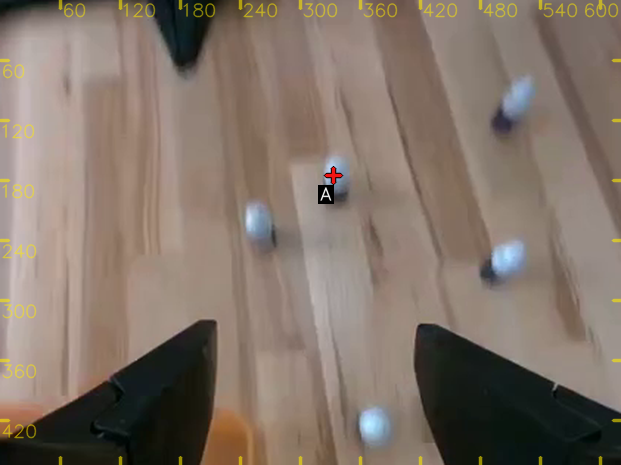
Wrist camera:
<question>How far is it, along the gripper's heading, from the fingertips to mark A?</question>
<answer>22.5 cm</answer>
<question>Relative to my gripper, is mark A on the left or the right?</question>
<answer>right</answer>
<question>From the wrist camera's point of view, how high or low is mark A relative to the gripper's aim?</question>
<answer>up: 0.2 cm</answer>
